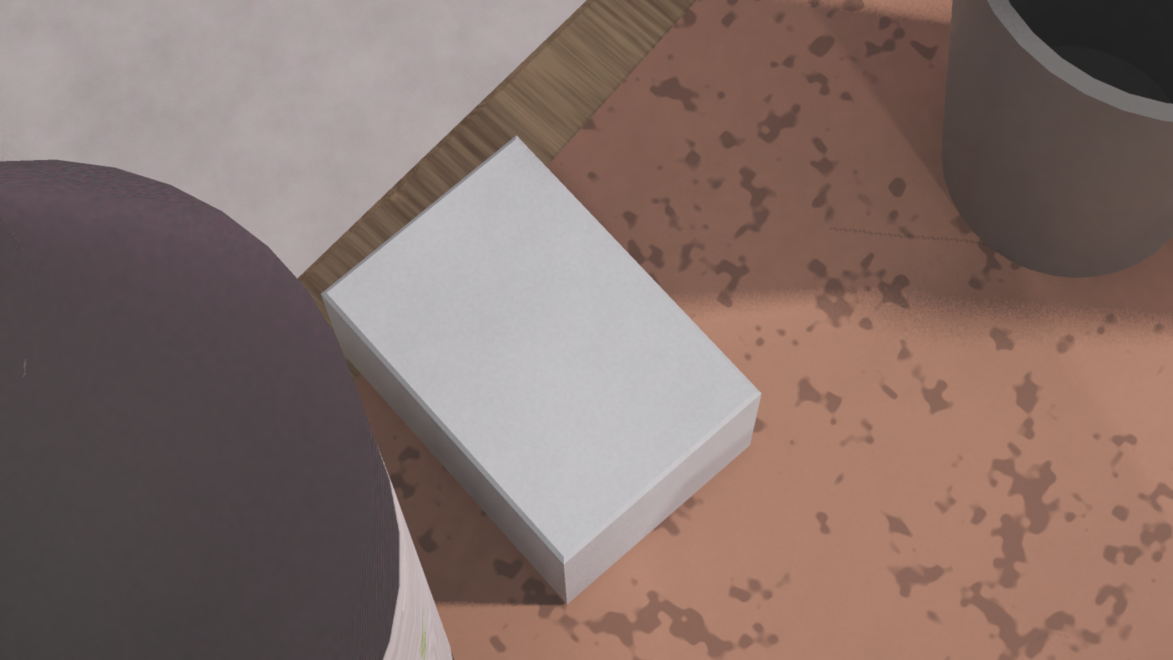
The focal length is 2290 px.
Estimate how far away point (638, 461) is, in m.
0.396
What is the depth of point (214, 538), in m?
0.214
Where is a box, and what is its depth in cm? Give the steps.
Position in the image: (542, 367)
Edge pixels: (414, 218), (674, 510)
Apparent span = √((674 − 414)² + (510 − 218)²) = 391 px
True span ≈ 7.2 cm
Distance from the camera = focal length × true span ÷ apparent span = 2290 × 7.2 ÷ 391 = 42.2 cm
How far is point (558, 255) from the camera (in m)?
0.408
